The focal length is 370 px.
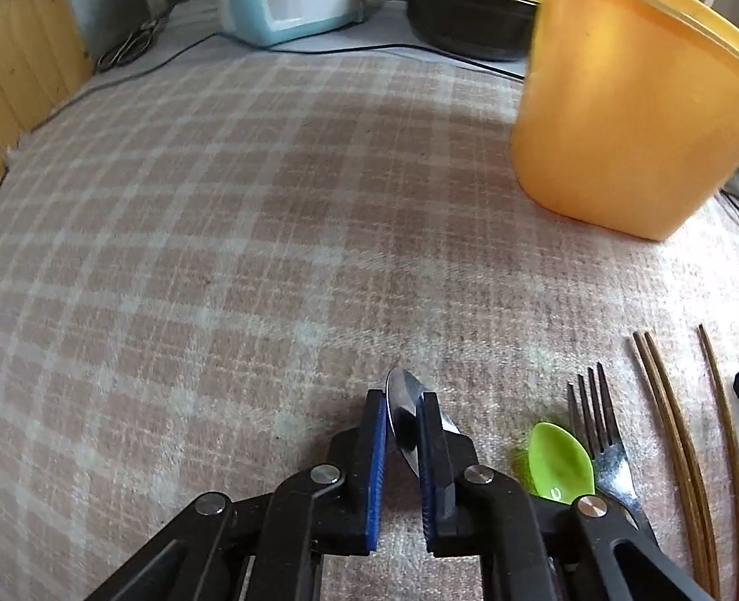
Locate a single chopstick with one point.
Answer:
(724,410)

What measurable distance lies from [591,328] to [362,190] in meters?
0.135

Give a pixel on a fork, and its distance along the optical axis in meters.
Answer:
(598, 410), 0.126 meters

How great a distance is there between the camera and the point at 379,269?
0.545ft

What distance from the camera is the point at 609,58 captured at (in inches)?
3.85

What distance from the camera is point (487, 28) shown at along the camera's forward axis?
250mm

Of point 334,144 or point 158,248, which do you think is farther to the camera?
point 334,144

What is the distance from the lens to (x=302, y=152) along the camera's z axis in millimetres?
208

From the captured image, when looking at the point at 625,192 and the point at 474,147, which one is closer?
the point at 625,192

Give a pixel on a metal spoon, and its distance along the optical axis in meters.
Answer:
[398,385], 0.116 meters

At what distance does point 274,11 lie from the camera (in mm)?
264

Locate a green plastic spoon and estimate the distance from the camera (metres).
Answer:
(559, 460), 0.117 metres

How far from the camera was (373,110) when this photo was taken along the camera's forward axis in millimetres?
231

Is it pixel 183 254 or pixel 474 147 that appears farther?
pixel 474 147

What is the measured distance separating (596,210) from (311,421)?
17.7 cm

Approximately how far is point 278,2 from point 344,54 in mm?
91

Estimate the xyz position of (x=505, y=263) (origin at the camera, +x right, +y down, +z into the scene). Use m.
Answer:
(0.065, -0.018, 0.168)

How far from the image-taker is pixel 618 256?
17.3 cm

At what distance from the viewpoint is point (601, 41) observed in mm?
94

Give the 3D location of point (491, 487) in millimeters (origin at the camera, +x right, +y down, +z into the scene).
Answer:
(26, 41, 70)

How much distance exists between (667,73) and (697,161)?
0.183 ft
